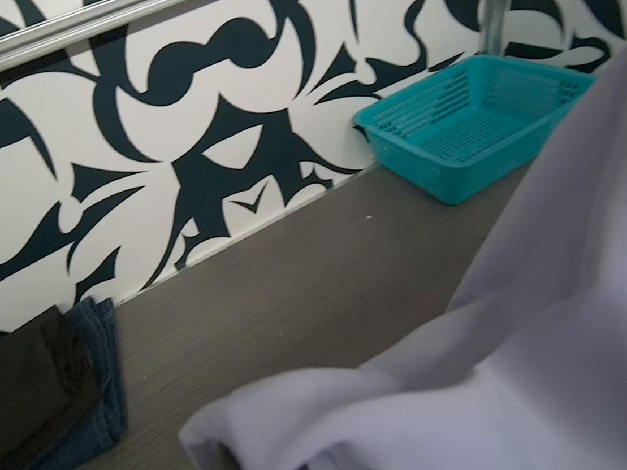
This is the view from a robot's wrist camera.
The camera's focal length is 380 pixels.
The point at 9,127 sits 44.2 centimetres from the camera.
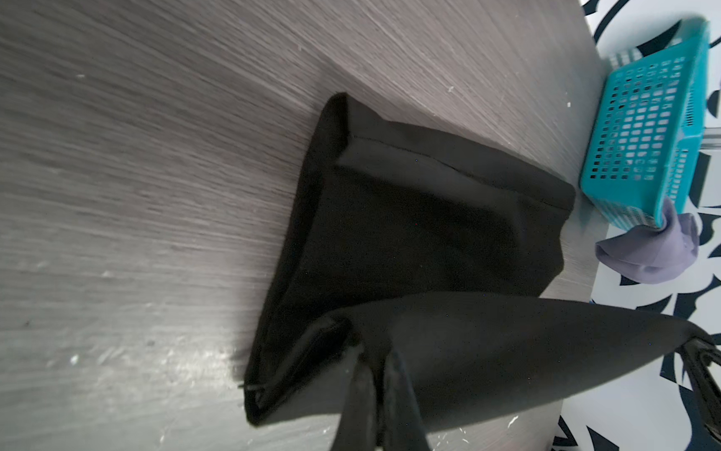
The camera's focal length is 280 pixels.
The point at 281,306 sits 17.0 centimetres from the camera.
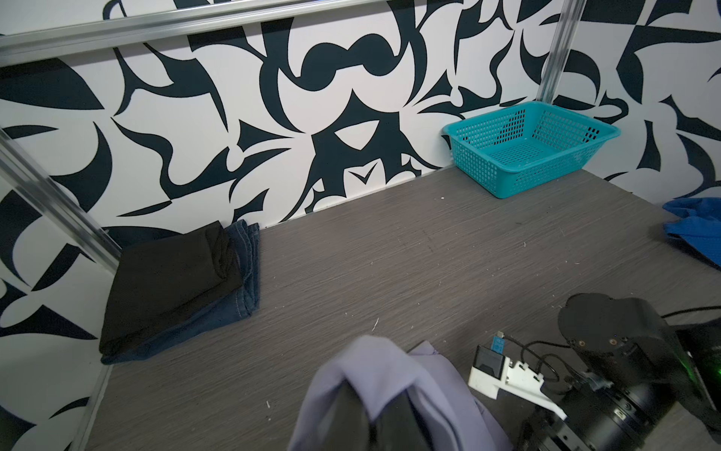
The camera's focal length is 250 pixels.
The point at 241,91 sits 49.5 centimetres from the camera.
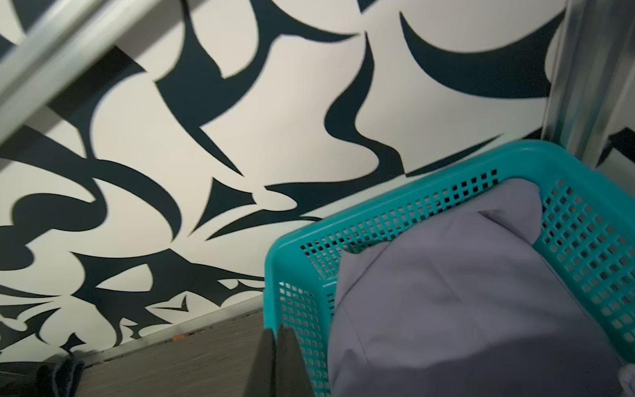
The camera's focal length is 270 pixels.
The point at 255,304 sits 48.6 centimetres from the camera.
